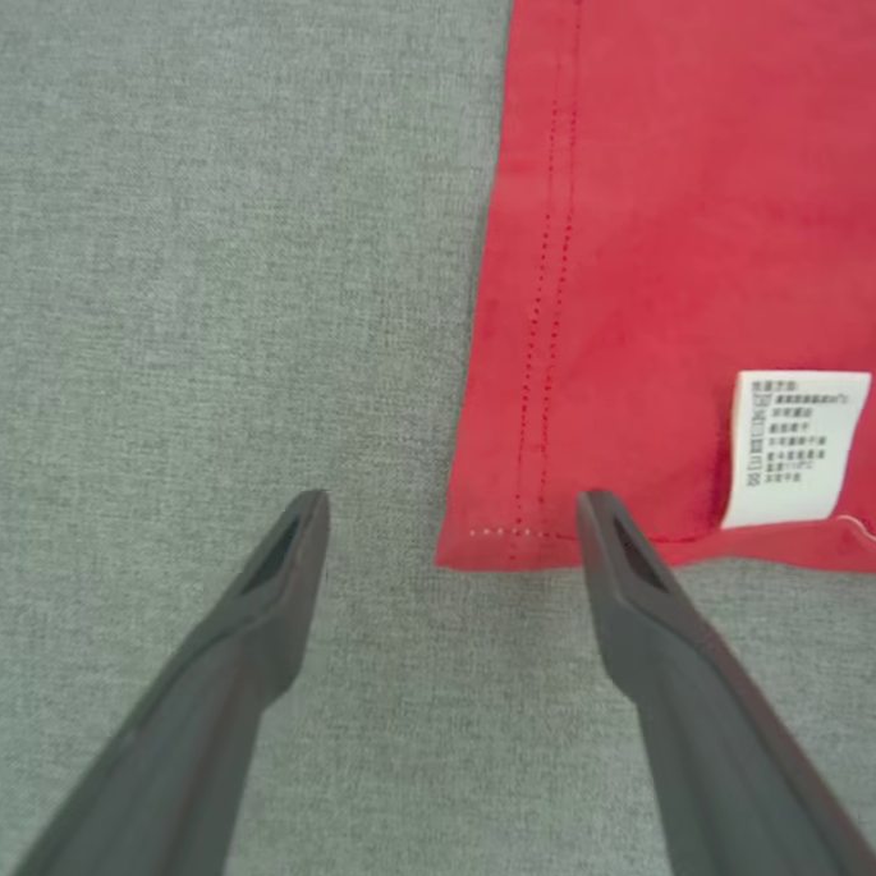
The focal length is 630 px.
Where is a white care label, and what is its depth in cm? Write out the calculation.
Location: (796, 449)
Endpoints: (789, 522), (804, 371)
Size in the image = sqrt((804 - 789)**2 + (522 - 371)**2) = 152 px
Physical size ~ 3.0 cm
Depth = focal length * physical size / size in the image = 630 * 3.0 / 152 = 12.4 cm
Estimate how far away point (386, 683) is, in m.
0.131
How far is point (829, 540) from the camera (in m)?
0.129
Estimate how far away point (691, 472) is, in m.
0.131
